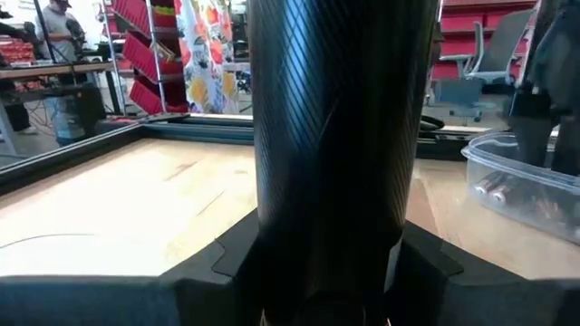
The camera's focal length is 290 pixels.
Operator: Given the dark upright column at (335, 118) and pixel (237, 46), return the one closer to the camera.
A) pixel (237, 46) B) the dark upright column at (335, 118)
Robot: B) the dark upright column at (335, 118)
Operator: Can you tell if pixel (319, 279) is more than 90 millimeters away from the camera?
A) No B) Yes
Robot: A) No
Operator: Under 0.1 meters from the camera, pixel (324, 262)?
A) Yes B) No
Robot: A) Yes
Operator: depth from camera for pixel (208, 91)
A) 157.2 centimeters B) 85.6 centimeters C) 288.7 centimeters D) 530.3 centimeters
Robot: C) 288.7 centimeters
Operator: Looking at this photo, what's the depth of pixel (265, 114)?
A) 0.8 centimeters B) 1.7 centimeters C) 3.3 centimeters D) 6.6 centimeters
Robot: D) 6.6 centimeters
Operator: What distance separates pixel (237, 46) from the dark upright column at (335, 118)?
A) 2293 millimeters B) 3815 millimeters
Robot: B) 3815 millimeters
